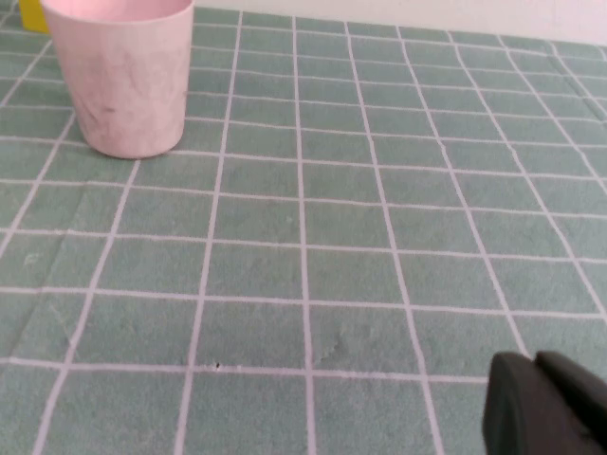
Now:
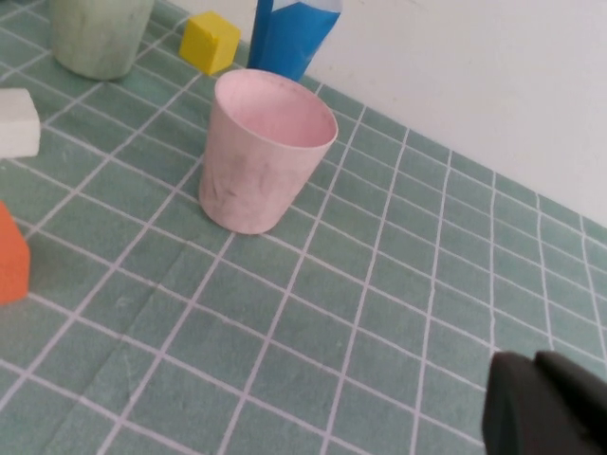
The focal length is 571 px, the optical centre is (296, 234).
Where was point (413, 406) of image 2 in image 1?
[388, 246]
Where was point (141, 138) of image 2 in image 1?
[6, 110]
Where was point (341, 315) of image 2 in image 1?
[283, 194]
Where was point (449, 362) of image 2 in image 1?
[411, 197]
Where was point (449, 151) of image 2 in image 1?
[343, 23]
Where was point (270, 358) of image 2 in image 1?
[219, 256]
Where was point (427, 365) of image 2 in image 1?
[389, 207]
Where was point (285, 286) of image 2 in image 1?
[212, 189]
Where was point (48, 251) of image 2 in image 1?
out of view
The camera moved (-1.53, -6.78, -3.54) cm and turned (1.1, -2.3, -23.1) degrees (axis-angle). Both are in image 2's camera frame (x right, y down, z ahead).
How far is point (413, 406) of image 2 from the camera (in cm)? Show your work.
In image 1: (388, 246)
Lens distortion: small
Without the rotation = (388, 246) rotated by (-1.1, 2.3, 23.1) degrees = (397, 297)
Parallax in y = 297 - 406 = -109 px
Pixels from centre = 297 - 234 = 63 px
Depth = (focal length * move down - pixels from centre * move ahead) / parallax = (571 * (-6.78) - 63 * (-3.54)) / (-109) = (-3871.38 - (-223.02)) / (-109) = -3648.36 / (-109) = 33.5 cm
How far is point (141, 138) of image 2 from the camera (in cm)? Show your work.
In image 1: (6, 110)
Lens distortion: small
Without the rotation = (6, 110) rotated by (-1.1, 2.3, 23.1) degrees = (103, 26)
Parallax in y = 26 - 138 = -112 px
Pixels from centre = 26 - 234 = -208 px
Depth = (focal length * move down - pixels from centre * move ahead) / parallax = (571 * (-6.78) - (-208) * (-3.54)) / (-112) = (-3871.38 - 736.32) / (-112) = -4607.7 / (-112) = 41.1 cm
